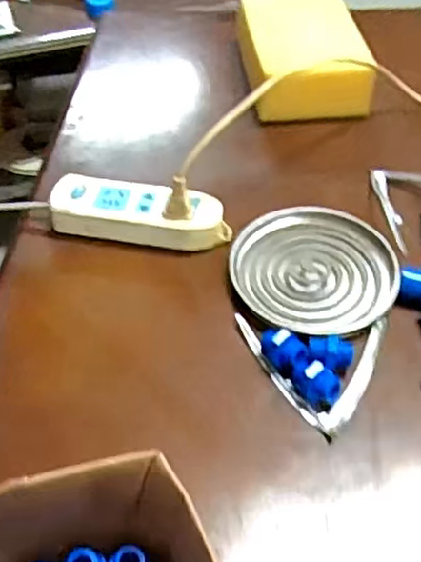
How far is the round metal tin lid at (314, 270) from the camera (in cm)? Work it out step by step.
Endpoints: (228, 270), (399, 270)
Physical span ≈ 15.4 cm
Span in pixels = 399 - 228 = 171 px
Focal length ≈ 670 px
Depth = focal length × physical span / span in pixels = 670 × 15.4 / 171 = 60.3 cm
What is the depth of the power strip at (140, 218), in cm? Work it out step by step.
Endpoints: (47, 201), (231, 229)
Physical span ≈ 18.0 cm
Span in pixels = √((231 - 47)² + (229 - 201)²) = 186 px
Depth = focal length × physical span / span in pixels = 670 × 18.0 / 186 = 64.8 cm
